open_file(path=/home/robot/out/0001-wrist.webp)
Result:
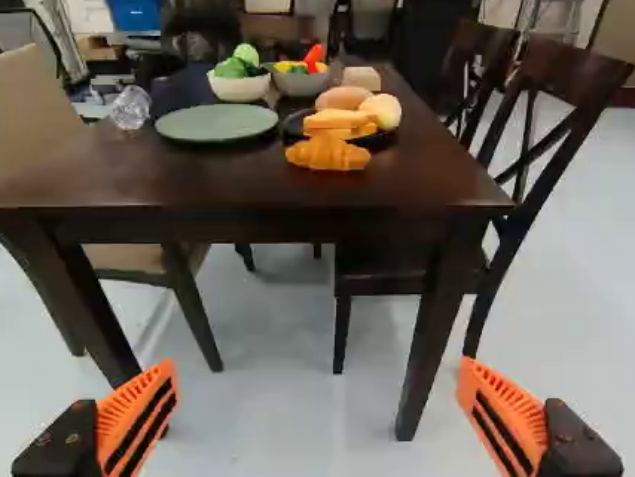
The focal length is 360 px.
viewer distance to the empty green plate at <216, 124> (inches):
31
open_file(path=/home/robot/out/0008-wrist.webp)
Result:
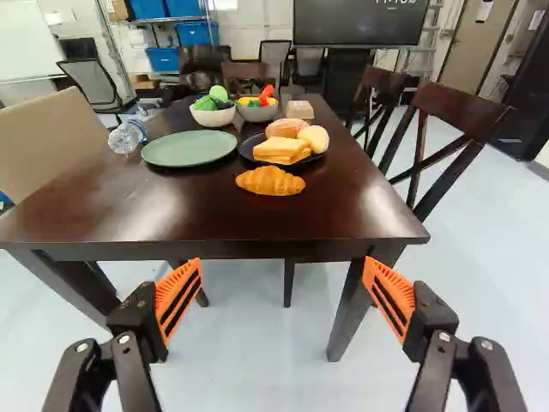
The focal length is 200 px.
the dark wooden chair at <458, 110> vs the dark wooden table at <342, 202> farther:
dark wooden chair
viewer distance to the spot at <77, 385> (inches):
3
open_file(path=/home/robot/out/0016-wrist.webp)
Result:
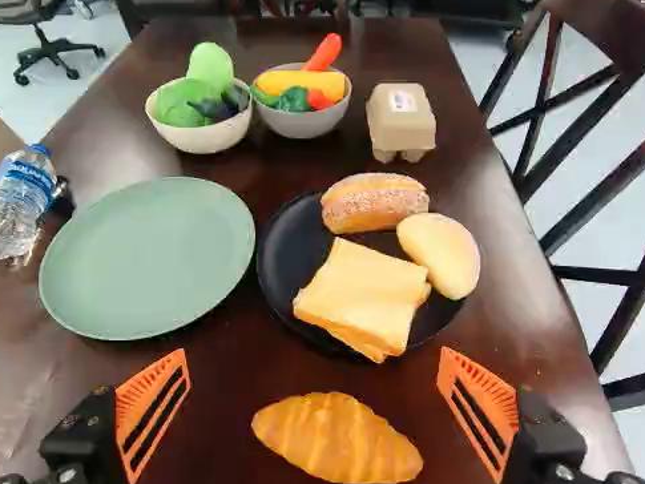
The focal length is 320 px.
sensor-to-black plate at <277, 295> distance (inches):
14
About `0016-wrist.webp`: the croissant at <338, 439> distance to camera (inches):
9
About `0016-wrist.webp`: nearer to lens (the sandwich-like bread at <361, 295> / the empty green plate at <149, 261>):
sandwich-like bread
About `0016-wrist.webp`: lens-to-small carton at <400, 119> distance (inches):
19
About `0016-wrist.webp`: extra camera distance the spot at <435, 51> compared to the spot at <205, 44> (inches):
11
